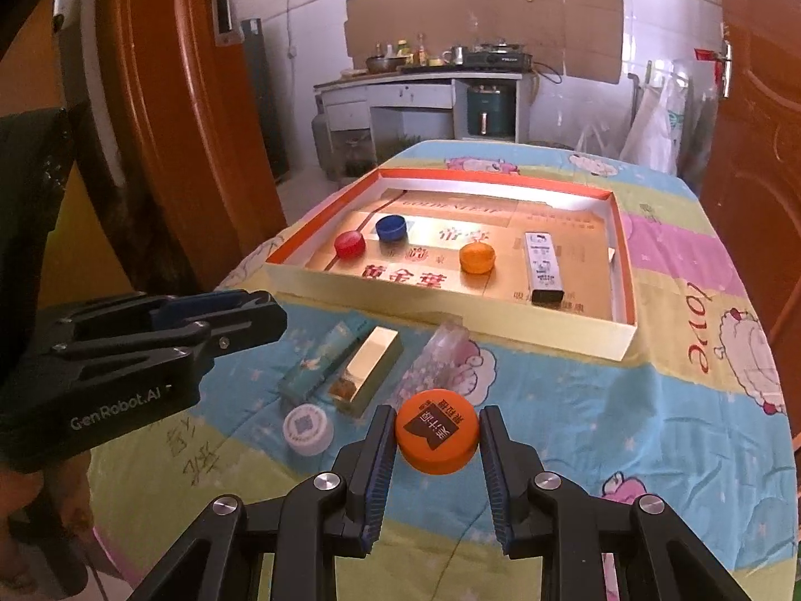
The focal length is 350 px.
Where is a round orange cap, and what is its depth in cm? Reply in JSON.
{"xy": [437, 437], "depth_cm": 11.3}
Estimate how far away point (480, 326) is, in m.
0.24
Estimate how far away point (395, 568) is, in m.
0.13
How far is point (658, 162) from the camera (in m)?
1.08
